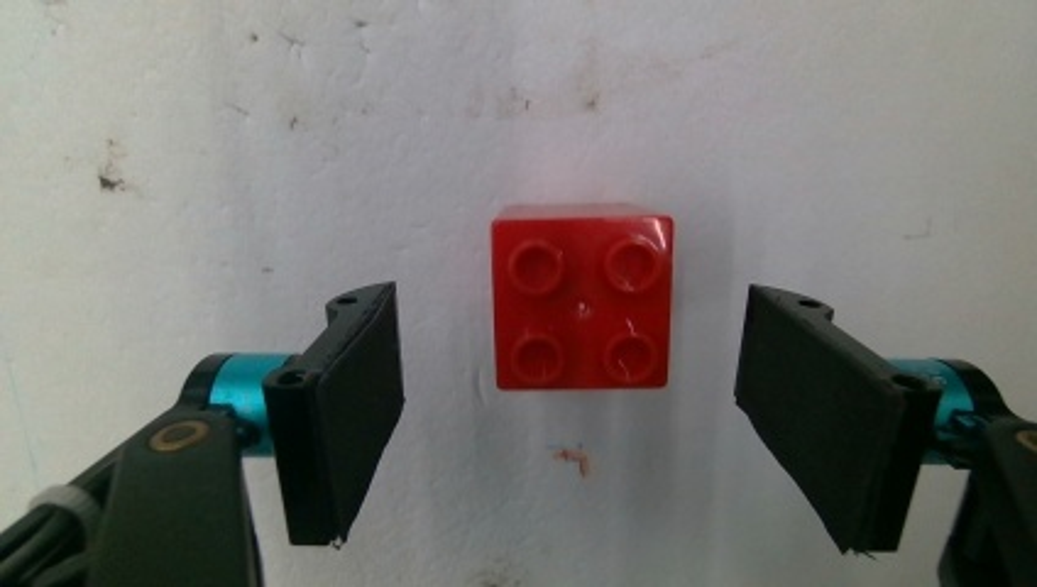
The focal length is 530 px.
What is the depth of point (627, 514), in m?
0.143
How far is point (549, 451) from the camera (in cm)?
14.0
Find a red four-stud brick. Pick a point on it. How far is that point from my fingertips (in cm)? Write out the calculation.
Where the fingertips would meet: pixel (563, 329), depth ≈ 11.4 cm
Red four-stud brick: pixel (583, 297), depth ≈ 9.3 cm
Ahead = object depth − fingertip depth = 9.3 − 11.4 = -2.1 cm
Right of the fingertips ≈ 0.2 cm
Down from the fingertips ≈ -0.7 cm
Distance = √(ahead² + right² + down²) = √((-2.1)² + 0.2² + (-0.7)²) = 2.2 cm
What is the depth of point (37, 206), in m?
0.132
